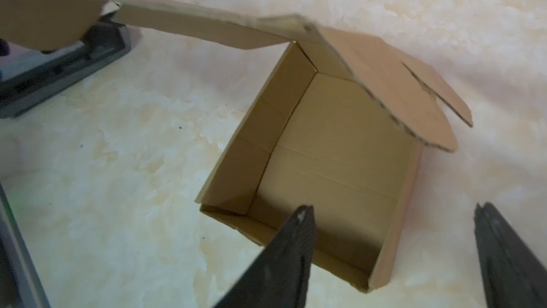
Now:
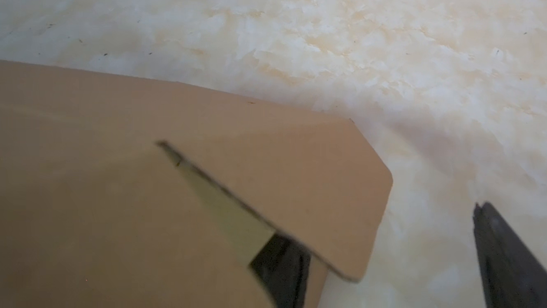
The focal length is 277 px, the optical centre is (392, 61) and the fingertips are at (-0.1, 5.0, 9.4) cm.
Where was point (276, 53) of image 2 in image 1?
[361, 18]
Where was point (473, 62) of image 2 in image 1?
[539, 21]
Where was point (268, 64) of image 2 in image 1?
[355, 27]
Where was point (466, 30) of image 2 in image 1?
out of view
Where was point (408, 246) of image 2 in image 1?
[479, 168]
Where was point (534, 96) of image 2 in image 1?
out of view
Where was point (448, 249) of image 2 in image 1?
[513, 173]
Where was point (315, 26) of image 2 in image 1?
out of view
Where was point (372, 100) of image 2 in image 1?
[444, 56]
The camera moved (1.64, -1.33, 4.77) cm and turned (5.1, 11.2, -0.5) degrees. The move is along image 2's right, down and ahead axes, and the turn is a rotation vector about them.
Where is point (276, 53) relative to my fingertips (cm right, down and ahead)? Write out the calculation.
In image 1: (361, 18)
Lens distortion: small
Without the rotation = (361, 18) rotated by (-5.1, -11.2, 0.5) degrees = (305, 41)
Shift in x = 305 − 276 = 29 px
Pixels from centre = 305 − 392 = -87 px
Depth = (focal length × move right − pixels from centre × move ahead) ÷ shift = (277 × 1.64 − (-87) × 4.77) ÷ 29 = (454.28 − (-414.99)) ÷ 29 = 869.27 ÷ 29 = 30.0 cm
Right of the camera = (x − centre x) × depth ÷ focal length = (276 − 392) × 30.0 ÷ 277 = -12.6 cm
Down from the camera = (y − centre y) × depth ÷ focal length = (53 − 61) × 30.0 ÷ 277 = -0.9 cm
From the fingertips = (right, down, depth) − fingertips = (-12.6, -0.9, 30.0) − (-0.1, 5.0, 9.4) = (-12.5, -5.9, 20.6) cm
Would closing now pinch that exact spot? no
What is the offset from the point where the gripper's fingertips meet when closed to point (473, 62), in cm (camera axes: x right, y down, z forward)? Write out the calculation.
In image 1: (539, 21)
Lens distortion: small, but non-square pixels can throw off triangulation
Depth ≈ 29.9 cm
Right of the camera = (x − centre x) × depth ÷ focal length = (473 − 392) × 29.9 ÷ 277 = 8.7 cm
Down from the camera = (y − centre y) × depth ÷ focal length = (62 − 61) × 29.9 ÷ 277 = 0.1 cm
From the fingertips = (right, down, depth) − fingertips = (8.7, 0.1, 29.9) − (-0.1, 5.0, 9.4) = (8.8, -4.9, 20.5) cm
Would closing now pinch that exact spot? no
